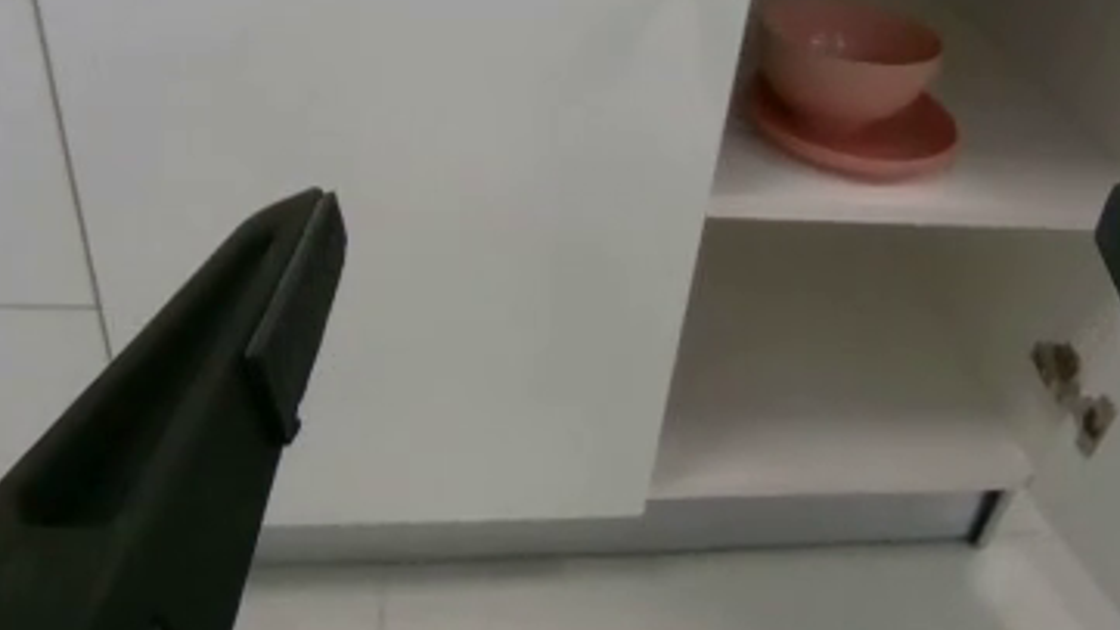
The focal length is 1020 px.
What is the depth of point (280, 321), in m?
0.107
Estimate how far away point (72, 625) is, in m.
0.070
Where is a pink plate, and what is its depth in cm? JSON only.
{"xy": [895, 147], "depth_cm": 73.7}
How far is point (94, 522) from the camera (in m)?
0.084
